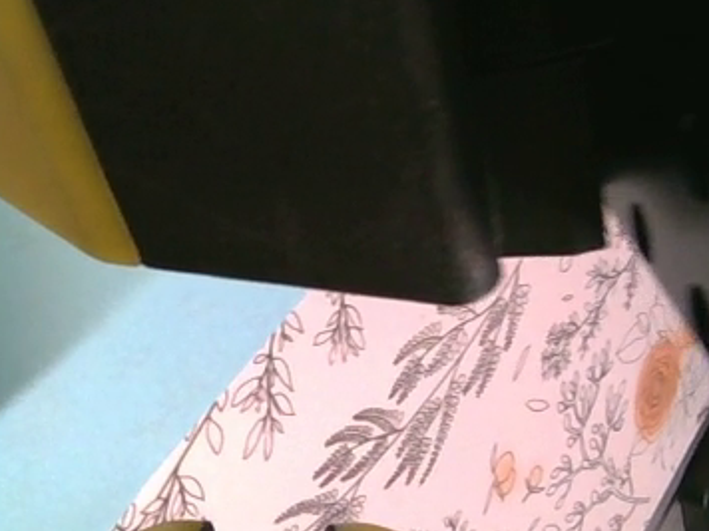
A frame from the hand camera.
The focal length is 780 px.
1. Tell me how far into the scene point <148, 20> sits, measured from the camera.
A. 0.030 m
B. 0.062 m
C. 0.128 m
B.
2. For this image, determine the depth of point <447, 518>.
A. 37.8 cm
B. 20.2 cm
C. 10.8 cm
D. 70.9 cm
B.
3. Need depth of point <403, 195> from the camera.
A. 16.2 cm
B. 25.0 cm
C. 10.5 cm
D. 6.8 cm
D.
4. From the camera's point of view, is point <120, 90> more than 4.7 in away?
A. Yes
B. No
B.
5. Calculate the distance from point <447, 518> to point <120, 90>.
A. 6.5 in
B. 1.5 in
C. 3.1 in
A.
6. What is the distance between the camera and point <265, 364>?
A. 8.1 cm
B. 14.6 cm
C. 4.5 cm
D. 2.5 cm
B.
